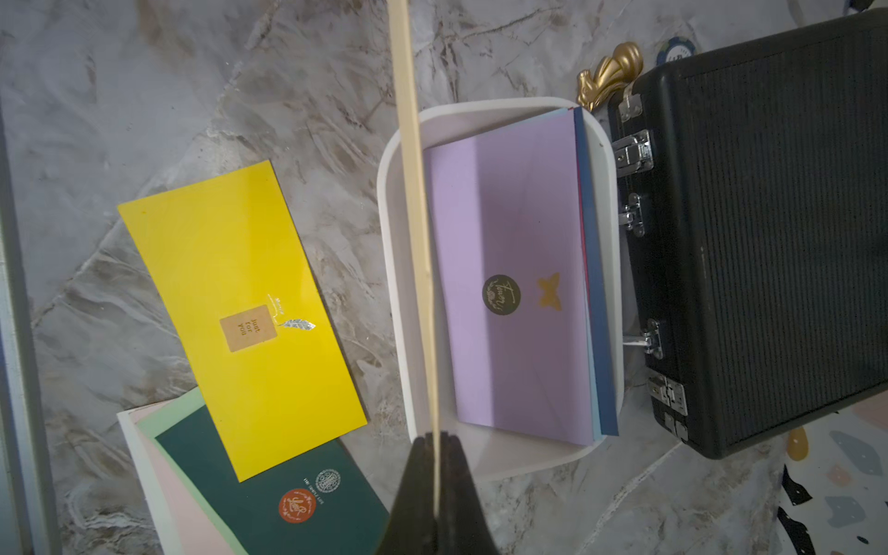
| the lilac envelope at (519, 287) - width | 10.5 cm. |
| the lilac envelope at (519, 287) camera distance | 22.6 cm. |
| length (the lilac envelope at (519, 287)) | 21.2 cm. |
